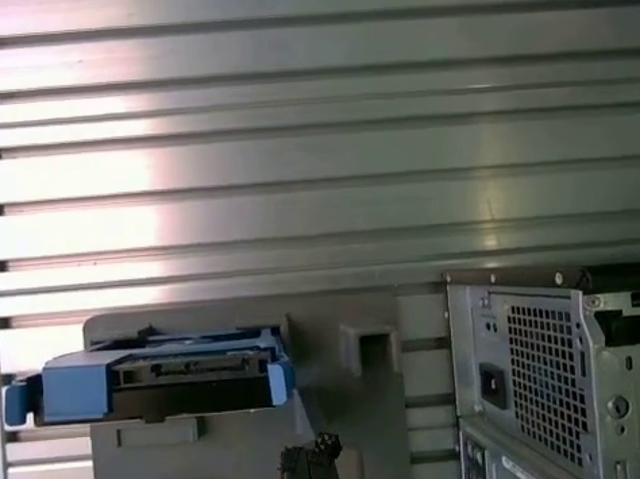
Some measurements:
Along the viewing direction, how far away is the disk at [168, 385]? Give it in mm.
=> 213 millimetres from the camera.
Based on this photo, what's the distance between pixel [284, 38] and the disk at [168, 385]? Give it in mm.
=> Estimated: 270 millimetres.
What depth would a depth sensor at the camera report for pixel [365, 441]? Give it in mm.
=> 367 millimetres, roughly.
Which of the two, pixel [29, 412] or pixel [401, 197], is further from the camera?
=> I'd go with pixel [401, 197].
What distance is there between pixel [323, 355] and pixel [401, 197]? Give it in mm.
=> Roughly 125 millimetres in a straight line.
